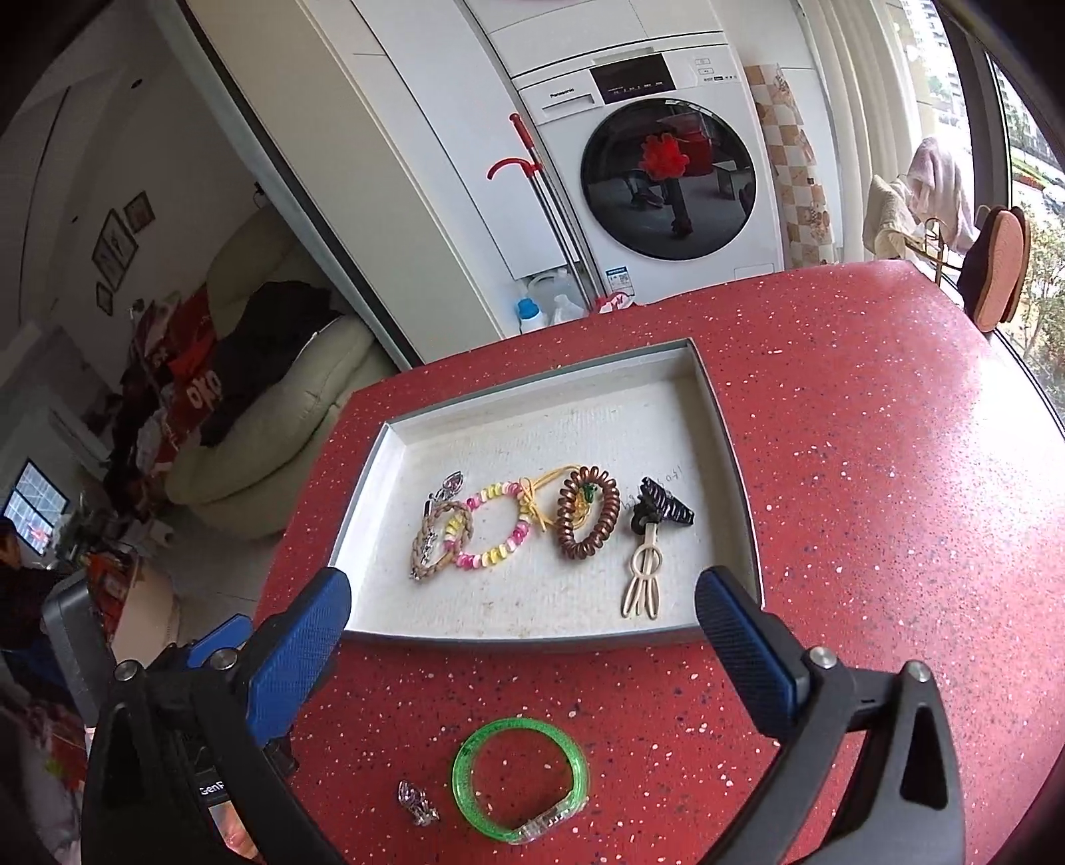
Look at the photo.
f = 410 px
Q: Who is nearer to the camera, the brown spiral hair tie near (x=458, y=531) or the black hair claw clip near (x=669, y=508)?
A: the black hair claw clip
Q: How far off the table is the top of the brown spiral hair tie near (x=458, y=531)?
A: about 1.9 centimetres
